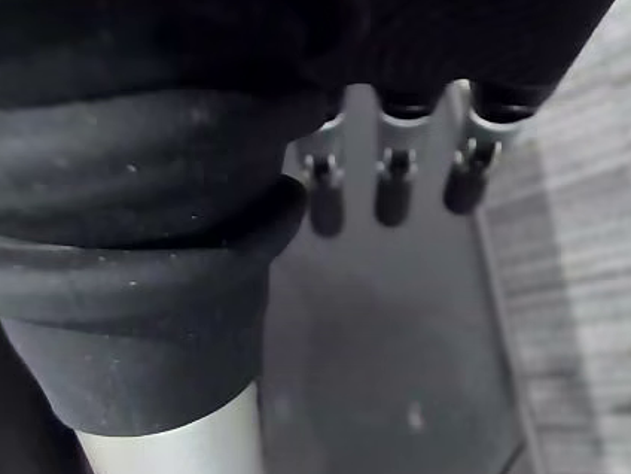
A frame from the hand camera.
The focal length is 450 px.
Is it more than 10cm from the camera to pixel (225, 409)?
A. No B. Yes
A.

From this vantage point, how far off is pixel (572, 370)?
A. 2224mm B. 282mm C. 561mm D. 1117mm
C.

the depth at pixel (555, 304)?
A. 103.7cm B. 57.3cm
B.

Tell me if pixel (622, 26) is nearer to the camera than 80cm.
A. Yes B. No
A.

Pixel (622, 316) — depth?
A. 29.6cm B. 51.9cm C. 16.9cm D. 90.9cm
B.

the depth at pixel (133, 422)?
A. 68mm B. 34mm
A.

